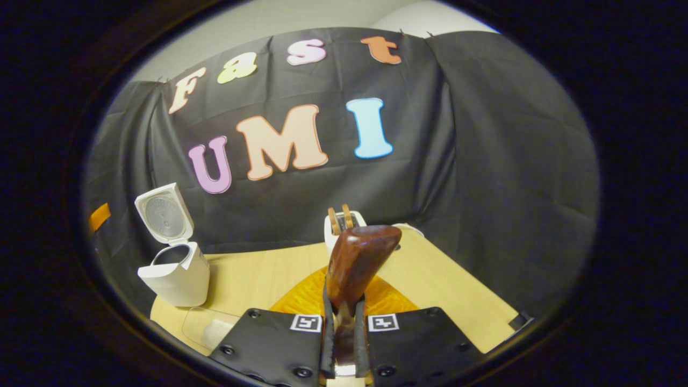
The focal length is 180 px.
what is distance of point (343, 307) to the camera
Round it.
~8cm
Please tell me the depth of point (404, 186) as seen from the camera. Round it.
~73cm
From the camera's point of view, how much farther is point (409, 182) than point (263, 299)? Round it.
~34cm
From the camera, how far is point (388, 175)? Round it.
~72cm
